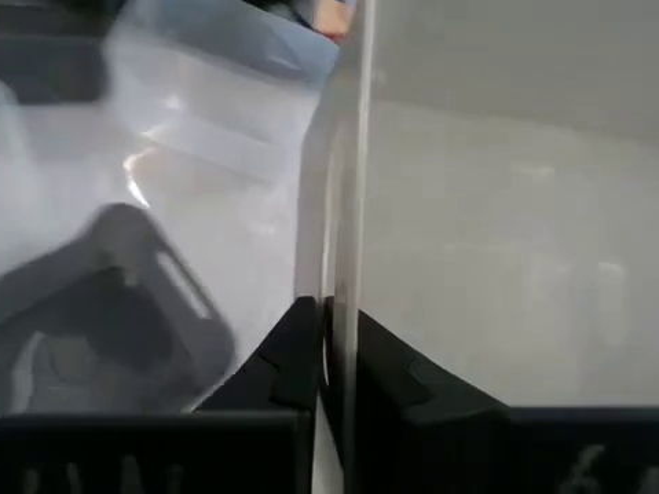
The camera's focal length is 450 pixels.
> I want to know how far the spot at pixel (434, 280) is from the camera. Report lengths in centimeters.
17.4 centimeters.
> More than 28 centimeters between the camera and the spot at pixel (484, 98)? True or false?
False.
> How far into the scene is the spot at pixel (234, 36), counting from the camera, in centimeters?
48.9 centimeters.
